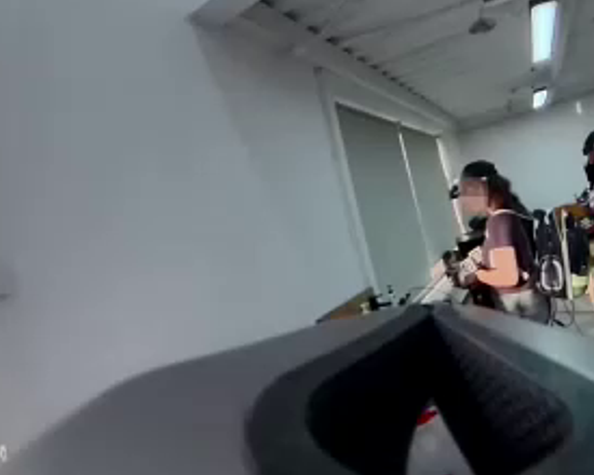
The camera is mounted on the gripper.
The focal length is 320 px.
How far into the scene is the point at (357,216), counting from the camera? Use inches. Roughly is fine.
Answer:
91 inches
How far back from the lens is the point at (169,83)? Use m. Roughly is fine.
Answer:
1.38 metres
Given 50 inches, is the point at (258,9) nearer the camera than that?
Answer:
no
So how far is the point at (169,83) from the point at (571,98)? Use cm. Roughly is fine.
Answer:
433 centimetres
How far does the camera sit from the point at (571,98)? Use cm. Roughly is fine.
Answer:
281 centimetres
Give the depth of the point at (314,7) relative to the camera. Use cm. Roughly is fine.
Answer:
178 centimetres
